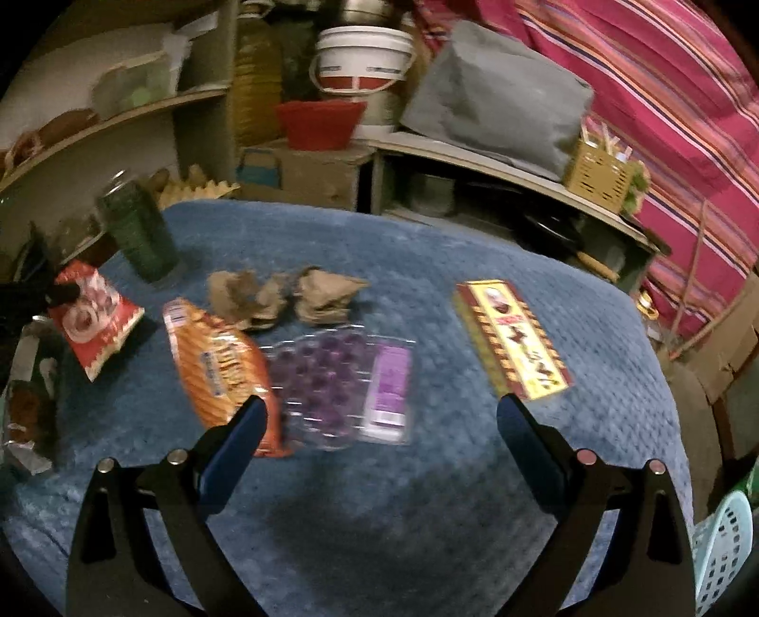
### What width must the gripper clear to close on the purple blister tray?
It's about 9.0 centimetres across.

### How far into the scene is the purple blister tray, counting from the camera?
The purple blister tray sits about 18.8 centimetres away.

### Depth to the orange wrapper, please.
17.2 centimetres or so.

